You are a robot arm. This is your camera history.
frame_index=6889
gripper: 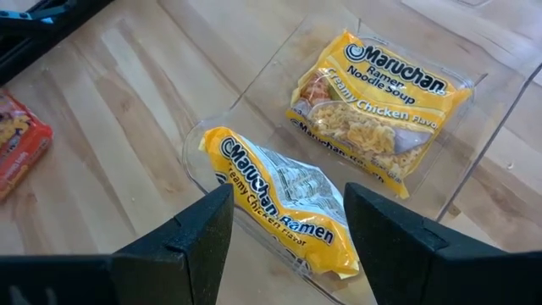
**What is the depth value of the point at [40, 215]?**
It's roughly 33.2 centimeters from the lens.

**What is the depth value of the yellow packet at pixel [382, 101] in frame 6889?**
25.3 centimeters, roughly.

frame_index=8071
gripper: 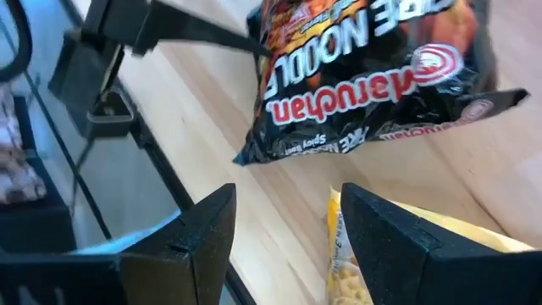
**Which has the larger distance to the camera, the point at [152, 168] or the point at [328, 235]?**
The point at [152, 168] lies farther out.

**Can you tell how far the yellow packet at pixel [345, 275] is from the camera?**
It's roughly 16.3 centimeters from the lens.

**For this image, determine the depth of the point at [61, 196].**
220.5 centimeters.

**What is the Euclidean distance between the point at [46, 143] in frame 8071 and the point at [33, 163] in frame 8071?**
approx 21.5 centimeters

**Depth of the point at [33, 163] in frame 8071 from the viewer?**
The depth is 221.7 centimeters.

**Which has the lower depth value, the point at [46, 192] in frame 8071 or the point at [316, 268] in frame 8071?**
The point at [316, 268] in frame 8071 is closest.

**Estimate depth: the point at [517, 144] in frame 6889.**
25.1 centimeters from the camera.

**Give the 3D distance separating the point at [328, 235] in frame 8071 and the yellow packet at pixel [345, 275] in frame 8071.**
My estimate is 3.4 centimeters.

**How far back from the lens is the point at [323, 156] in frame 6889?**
28.4 centimeters from the camera.

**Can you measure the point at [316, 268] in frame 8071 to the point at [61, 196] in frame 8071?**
Somewhere around 264.1 centimeters.

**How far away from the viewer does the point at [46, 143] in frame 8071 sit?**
I'd estimate 235.0 centimeters.

